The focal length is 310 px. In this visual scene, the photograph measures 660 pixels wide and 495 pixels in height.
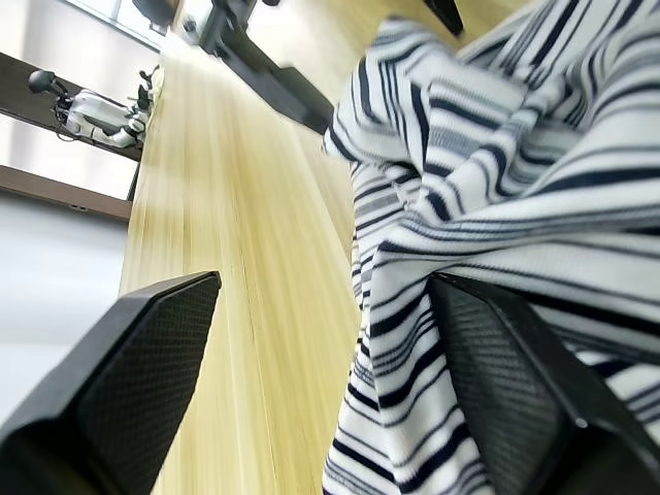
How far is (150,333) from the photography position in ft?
0.209

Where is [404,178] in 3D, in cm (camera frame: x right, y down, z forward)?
(3.0, -3.5, 12.6)

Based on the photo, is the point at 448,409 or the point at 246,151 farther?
the point at 246,151

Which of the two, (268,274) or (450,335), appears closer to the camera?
(450,335)

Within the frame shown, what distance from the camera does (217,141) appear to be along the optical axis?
495 millimetres

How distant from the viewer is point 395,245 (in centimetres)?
8.9

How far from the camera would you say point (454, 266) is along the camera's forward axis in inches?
3.43

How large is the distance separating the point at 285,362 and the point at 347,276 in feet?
0.258

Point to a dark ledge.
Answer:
(23, 101)

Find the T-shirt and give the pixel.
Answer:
[494,155]

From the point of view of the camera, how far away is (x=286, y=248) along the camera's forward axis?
25.3cm

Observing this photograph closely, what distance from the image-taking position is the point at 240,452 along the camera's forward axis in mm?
232

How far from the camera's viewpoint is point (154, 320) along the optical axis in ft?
0.215

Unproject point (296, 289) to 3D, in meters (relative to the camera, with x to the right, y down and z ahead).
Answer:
(-0.026, 0.018, 0.227)

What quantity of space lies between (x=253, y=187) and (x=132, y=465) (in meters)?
0.306

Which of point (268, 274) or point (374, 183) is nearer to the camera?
point (374, 183)

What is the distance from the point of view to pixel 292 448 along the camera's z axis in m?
0.189

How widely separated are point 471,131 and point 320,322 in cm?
14.0

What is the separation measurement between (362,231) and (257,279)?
0.154m
